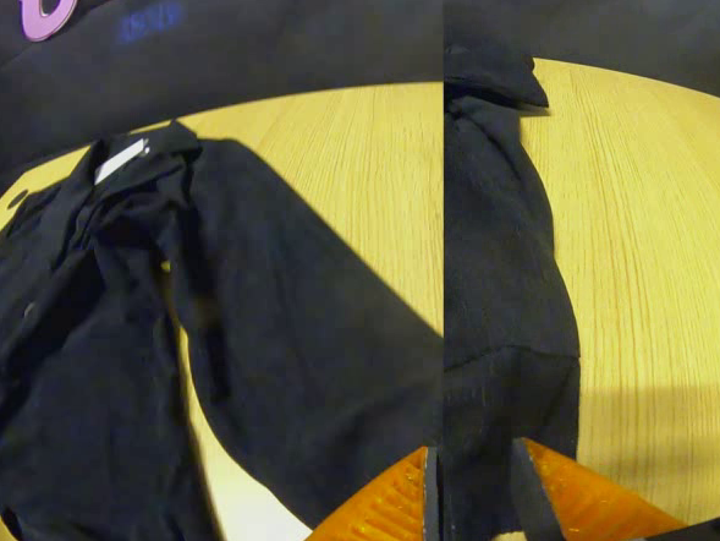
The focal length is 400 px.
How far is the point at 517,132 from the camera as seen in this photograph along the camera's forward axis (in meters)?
0.298

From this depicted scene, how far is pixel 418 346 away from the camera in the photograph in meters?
0.196

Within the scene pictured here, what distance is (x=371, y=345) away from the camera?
201mm

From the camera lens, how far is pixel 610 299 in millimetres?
199

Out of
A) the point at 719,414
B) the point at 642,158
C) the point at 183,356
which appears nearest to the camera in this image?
the point at 719,414

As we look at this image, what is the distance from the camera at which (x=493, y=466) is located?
145 mm

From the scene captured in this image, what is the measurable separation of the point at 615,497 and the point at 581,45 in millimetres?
752

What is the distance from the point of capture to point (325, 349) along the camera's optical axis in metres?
0.204

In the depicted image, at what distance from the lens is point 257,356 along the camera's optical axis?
208 mm

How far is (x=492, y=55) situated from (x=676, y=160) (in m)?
0.234

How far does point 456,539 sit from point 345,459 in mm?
65

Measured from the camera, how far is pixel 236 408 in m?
0.191

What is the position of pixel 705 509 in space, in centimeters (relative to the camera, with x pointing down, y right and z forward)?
(13.1, 16.5, 10.6)

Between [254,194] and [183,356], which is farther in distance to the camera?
[254,194]

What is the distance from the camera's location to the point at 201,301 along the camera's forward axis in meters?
0.227

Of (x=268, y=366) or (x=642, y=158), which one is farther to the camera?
(x=642, y=158)

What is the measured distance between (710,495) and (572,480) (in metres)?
0.130

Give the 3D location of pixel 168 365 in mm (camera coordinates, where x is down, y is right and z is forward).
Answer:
(58, -117, 214)

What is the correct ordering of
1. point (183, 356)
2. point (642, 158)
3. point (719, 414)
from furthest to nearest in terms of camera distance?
1. point (642, 158)
2. point (183, 356)
3. point (719, 414)

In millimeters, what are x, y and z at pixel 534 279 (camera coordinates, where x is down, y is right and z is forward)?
(4, 95, 204)

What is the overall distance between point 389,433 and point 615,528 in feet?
0.397

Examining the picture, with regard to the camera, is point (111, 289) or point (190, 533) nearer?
point (190, 533)

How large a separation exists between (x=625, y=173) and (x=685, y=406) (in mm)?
224
